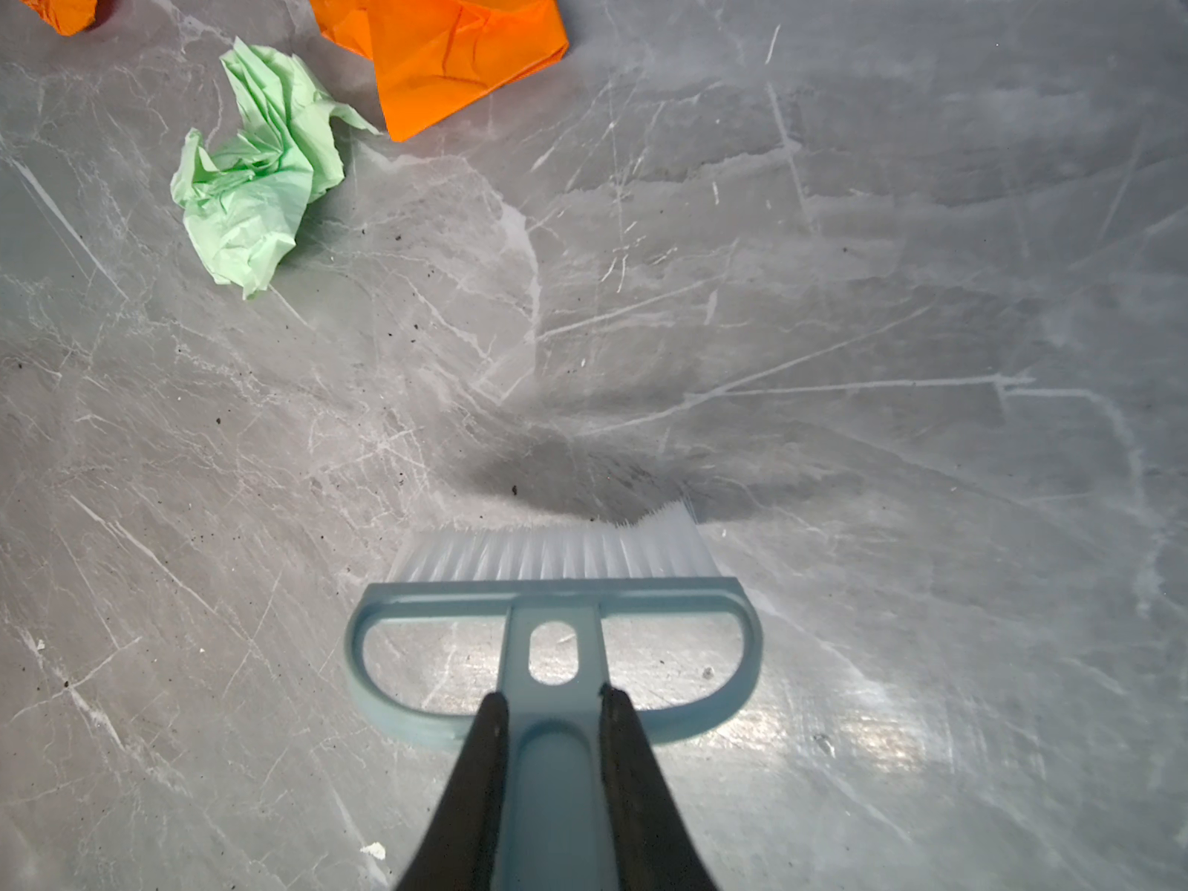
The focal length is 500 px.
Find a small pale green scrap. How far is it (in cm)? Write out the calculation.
Location: (247, 187)
Endpoints: (193, 243), (312, 76)
Span in pixels = √((312 - 193)² + (243 - 76)²) = 205 px
Actual span ≈ 8.7 cm
Distance from the camera = focal length × actual span / span in pixels = 500 × 8.7 / 205 = 21.2 cm
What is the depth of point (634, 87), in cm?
18.3
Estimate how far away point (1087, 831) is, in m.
0.144
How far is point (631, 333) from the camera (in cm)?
18.4
